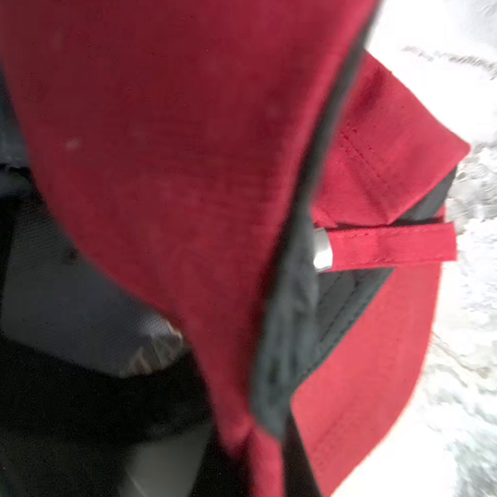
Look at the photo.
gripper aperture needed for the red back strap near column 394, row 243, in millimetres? 17
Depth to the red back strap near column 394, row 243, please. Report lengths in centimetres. 14.8
